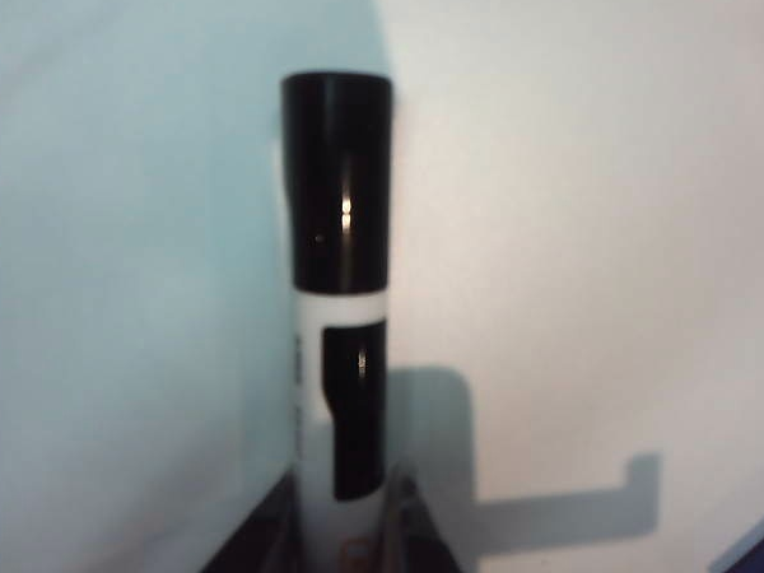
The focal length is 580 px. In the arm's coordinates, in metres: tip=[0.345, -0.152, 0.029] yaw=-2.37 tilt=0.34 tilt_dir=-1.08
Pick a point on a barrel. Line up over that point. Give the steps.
Barrel: at (339, 344)
Going straight down, the gripper lands at: (342, 500)
Offset right in the picture ≈ 0.000 m
Offset up in the picture ≈ 0.028 m
Picture right, in the arm's axes = (cos(yaw), sin(yaw)) = (cos(-2.37), sin(-2.37)) = (-0.717, -0.697)
Picture up, in the arm's axes = (-sin(yaw), cos(yaw)) = (0.697, -0.717)
Move = offset right × picture right + offset up × picture up = 0.000 × (-0.717, -0.697) + 0.028 × (0.697, -0.717) = (0.020, -0.020) m
New position = tip + move = (0.345, -0.152) + (0.020, -0.020) = (0.365, -0.172) m
Length of the move = √(0.020² + (-0.020)²) = 0.028 m
Already lined up (within 0.02 m)? 0.028 ≥ 0.02, so no
